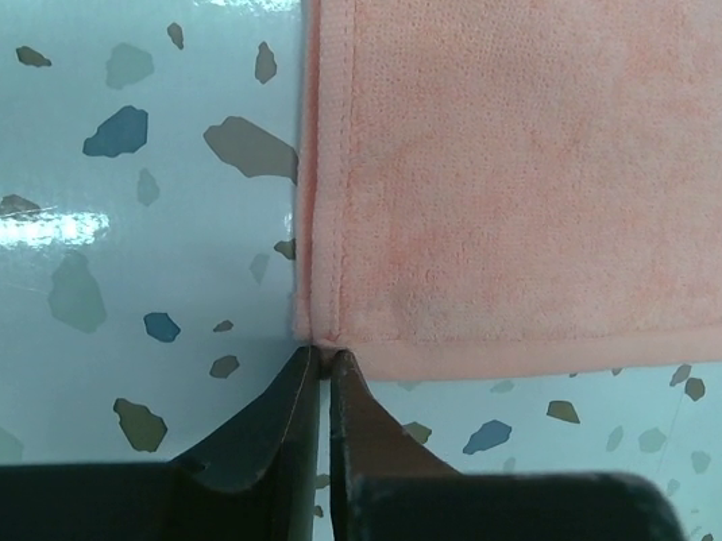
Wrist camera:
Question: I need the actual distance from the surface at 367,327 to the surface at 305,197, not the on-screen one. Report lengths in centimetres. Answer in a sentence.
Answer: The surface at 367,327 and the surface at 305,197 sit about 4.2 cm from each other.

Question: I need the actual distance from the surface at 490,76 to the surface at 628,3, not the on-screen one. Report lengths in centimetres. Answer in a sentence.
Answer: The surface at 490,76 and the surface at 628,3 sit about 4.3 cm from each other.

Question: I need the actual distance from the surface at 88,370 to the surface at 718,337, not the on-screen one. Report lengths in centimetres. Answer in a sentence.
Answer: The surface at 88,370 and the surface at 718,337 sit about 21.4 cm from each other.

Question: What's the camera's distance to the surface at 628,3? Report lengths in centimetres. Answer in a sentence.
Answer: The depth of the surface at 628,3 is 13.8 cm.

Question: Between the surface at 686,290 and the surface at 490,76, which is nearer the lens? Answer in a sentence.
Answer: In the comparison between the surface at 490,76 and the surface at 686,290, the closer to the camera is the surface at 490,76.

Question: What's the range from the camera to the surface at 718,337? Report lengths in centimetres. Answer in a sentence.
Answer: The surface at 718,337 appears at a camera distance of 19.7 cm.

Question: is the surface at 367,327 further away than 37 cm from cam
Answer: Nope

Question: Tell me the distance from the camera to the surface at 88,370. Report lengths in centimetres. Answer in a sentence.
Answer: From the lens, the surface at 88,370 is about 13.4 cm away.

